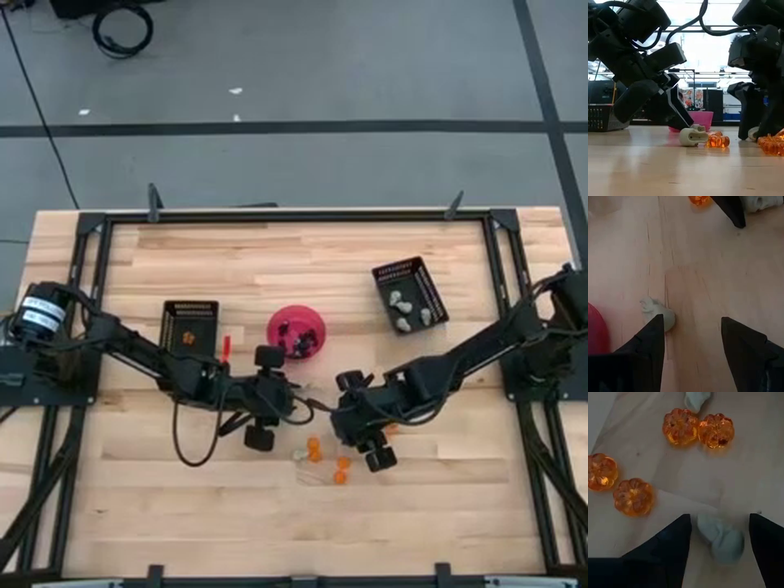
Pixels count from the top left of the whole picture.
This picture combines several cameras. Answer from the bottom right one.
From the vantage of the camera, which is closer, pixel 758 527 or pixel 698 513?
pixel 758 527

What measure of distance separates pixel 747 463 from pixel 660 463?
55 mm

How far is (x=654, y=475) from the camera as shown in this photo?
11.4 centimetres

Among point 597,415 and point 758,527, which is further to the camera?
point 597,415

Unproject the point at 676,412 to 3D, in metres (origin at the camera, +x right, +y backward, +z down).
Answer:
(-0.006, -0.108, -0.047)

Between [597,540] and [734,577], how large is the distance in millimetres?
84

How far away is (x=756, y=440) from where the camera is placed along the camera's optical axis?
11.1 centimetres

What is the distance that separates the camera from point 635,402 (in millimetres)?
123

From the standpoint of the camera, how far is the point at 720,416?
10.7 cm

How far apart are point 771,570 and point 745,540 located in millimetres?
29

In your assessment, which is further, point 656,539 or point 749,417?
point 749,417

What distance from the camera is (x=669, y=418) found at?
4.23 inches

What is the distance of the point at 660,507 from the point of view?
110mm

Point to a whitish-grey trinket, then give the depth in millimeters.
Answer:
[720, 537], 99 millimeters

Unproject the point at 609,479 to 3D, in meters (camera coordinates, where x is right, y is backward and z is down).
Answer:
(-0.045, -0.110, -0.006)

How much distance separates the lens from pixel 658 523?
10.9cm

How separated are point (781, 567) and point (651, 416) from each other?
0.370 ft

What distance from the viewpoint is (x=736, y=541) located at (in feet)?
0.32
